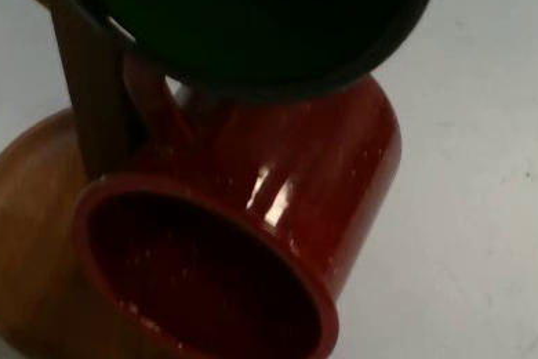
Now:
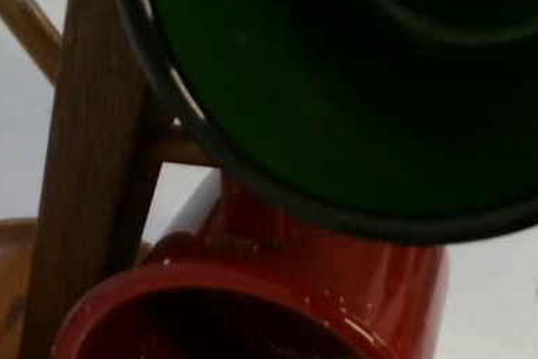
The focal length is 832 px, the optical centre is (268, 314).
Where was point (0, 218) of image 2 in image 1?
[59, 109]
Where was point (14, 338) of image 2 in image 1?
hidden
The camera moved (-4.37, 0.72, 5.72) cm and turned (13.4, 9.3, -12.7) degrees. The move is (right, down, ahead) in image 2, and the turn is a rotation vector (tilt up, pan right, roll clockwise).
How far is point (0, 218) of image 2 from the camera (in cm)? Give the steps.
In image 1: (59, 109)
Lens distortion: small
Without the rotation = (59, 109) rotated by (-13.4, -9.3, 12.7) degrees = (-50, 245)
Disparity in x = -50 - 0 = -50 px
Pixels from centre = -50 - 268 = -318 px
Depth = (focal length * move right - pixels from centre * move ahead) / disparity = (832 * (-4.37) - (-318) * 5.72) / (-50) = (-3635.84 - (-1818.96)) / (-50) = -1816.88 / (-50) = 36.3 cm
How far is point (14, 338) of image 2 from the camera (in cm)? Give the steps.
In image 1: hidden, so can't triangulate
Depth by eye ~ 31.8 cm
